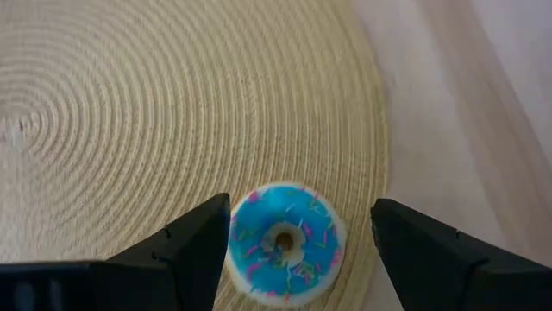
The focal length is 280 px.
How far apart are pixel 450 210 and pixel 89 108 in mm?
183

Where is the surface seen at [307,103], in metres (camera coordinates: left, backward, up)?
(-0.014, -0.139, 0.027)

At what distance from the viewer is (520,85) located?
0.141 m

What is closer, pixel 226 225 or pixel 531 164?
pixel 226 225

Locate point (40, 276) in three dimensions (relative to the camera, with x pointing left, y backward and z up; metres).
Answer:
(0.029, -0.034, -0.015)

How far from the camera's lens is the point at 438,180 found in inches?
5.15

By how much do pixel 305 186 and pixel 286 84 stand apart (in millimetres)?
52

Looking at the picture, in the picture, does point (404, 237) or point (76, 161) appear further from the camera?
point (76, 161)

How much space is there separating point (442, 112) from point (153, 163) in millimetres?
144

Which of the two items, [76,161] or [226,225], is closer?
[226,225]

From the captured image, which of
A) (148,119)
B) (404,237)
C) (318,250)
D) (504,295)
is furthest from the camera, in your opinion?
(148,119)

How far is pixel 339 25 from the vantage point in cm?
15.0

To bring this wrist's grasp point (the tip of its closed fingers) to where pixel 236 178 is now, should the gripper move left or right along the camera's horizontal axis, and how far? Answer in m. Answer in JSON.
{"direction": "left", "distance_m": 0.029}

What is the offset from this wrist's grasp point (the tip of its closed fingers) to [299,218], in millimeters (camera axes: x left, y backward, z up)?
(2, 0, -5)

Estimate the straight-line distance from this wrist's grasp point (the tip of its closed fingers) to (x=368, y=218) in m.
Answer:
0.035

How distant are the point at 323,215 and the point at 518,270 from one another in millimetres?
65

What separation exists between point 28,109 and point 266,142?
0.123 m

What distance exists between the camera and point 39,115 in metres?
0.140

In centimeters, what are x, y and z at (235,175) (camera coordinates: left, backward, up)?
(2.0, -13.1, -0.8)

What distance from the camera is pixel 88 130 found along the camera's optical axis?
13.8cm

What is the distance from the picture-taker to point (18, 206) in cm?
13.0

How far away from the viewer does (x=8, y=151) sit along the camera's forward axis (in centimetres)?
13.6

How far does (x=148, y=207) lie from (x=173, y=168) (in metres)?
0.021

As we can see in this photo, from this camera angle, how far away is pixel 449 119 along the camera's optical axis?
138 millimetres

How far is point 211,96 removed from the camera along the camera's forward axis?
14.0 centimetres

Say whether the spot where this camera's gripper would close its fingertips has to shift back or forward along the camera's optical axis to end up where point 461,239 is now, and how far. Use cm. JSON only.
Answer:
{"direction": "back", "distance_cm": 4.0}

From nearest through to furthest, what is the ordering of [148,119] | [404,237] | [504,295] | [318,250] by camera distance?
[504,295], [404,237], [318,250], [148,119]
